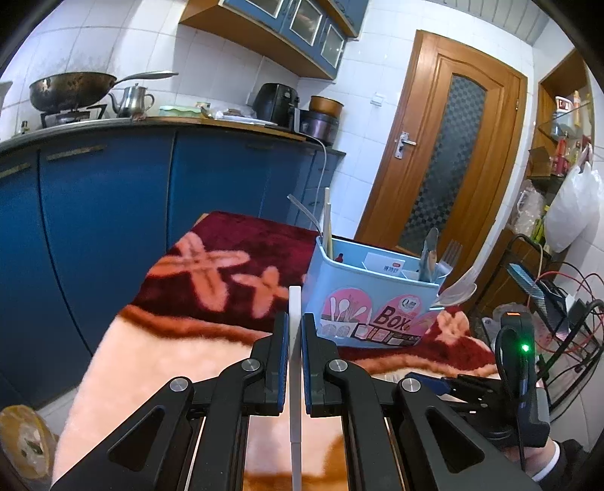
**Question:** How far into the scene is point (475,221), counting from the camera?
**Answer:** 1.167 meters.

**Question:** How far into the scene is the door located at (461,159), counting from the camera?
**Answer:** 1.084 meters.

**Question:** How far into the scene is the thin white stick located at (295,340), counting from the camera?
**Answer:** 0.114 meters.

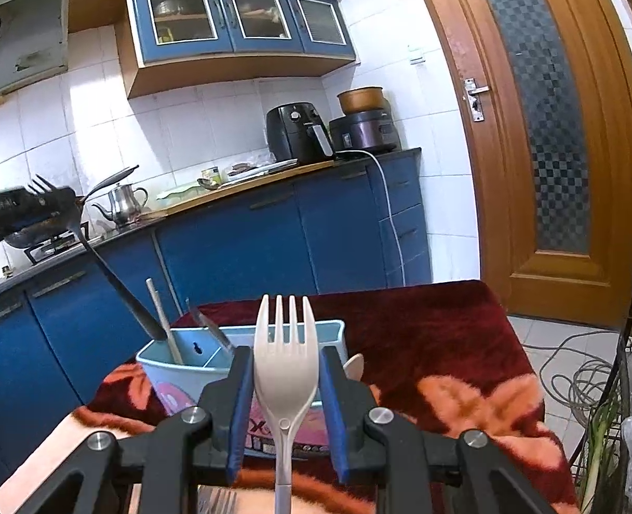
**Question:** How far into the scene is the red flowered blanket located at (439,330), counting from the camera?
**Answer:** 0.378 meters.

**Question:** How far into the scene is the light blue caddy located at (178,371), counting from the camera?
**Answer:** 0.233 meters.

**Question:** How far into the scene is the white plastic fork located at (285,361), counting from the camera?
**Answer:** 0.123 meters.

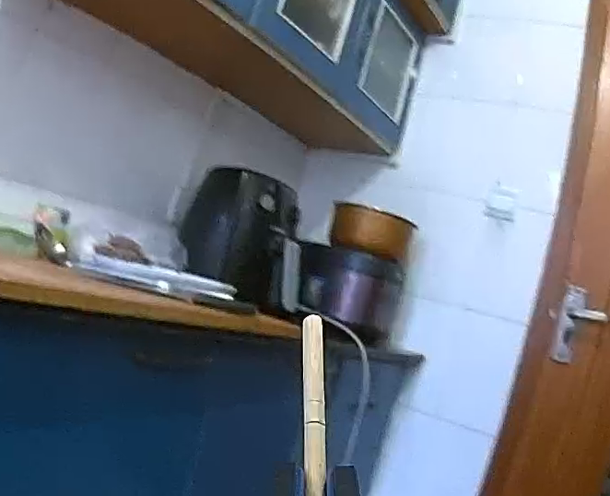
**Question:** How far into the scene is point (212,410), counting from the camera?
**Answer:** 0.850 meters.

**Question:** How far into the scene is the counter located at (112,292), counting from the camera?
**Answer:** 0.649 meters.

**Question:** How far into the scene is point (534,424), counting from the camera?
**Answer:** 1.207 meters.

